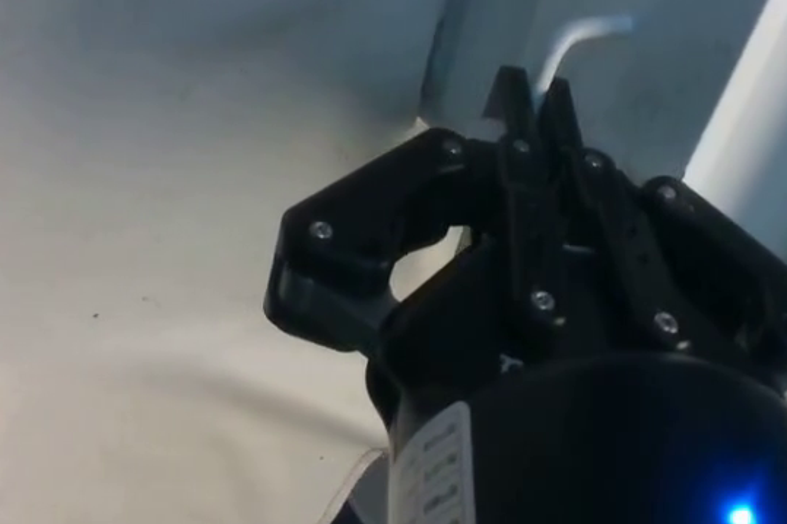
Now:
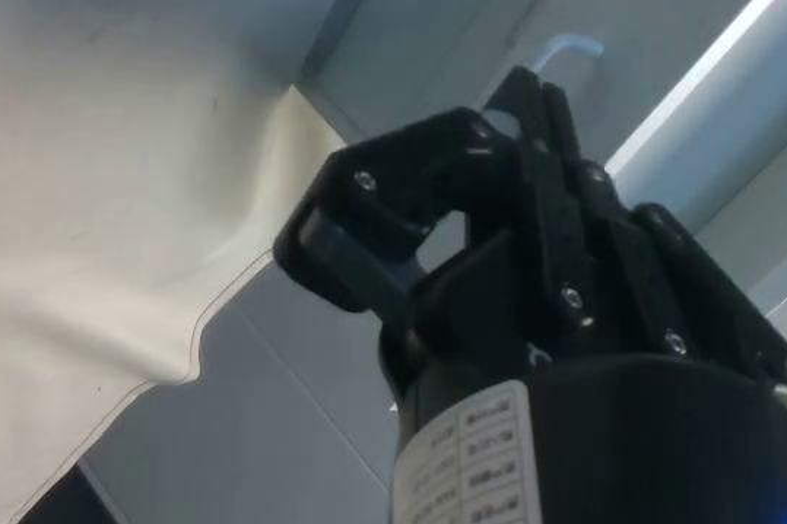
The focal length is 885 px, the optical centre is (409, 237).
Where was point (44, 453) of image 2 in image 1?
out of view
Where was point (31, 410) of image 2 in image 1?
[253, 479]
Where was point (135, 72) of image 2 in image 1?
[236, 124]
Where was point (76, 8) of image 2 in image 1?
[151, 67]
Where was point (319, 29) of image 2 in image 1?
[431, 56]
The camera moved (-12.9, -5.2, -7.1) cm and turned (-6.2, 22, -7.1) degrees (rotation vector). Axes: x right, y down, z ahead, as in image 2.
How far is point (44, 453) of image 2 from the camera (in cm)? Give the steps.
Same point in image 1: out of view, so can't triangulate
Estimated depth ≈ 86.6 cm
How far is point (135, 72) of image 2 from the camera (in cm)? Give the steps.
Same point in image 1: (236, 124)
Lens distortion: small
Without the rotation = (236, 124) rotated by (6.2, -22, 7.1) degrees = (-149, -53)
Parallax in x = -149 − 135 = -284 px
Pixels from centre = -149 − 409 = -558 px
Depth = (focal length × move right − pixels from centre × move ahead) ÷ parallax = (885 × (-12.9) − (-558) × (-7.1)) ÷ (-284) = (-11416.5 − 3961.8) ÷ (-284) = -15378.3 ÷ (-284) = 54.1 cm
